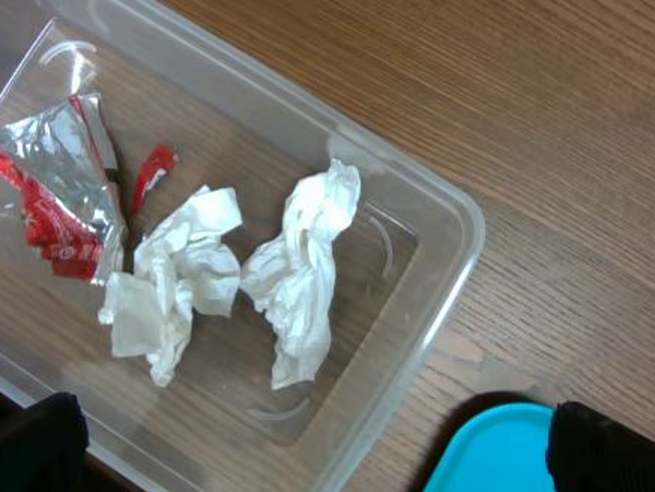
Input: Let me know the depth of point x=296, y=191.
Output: 0.292 metres
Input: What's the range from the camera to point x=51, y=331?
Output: 0.319 metres
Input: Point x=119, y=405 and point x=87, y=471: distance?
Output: 0.046 metres
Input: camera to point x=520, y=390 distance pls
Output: 0.305 metres
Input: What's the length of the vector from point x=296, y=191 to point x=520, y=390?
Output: 0.185 metres
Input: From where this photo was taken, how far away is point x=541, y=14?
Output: 0.316 metres
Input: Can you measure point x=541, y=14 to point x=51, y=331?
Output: 0.382 metres
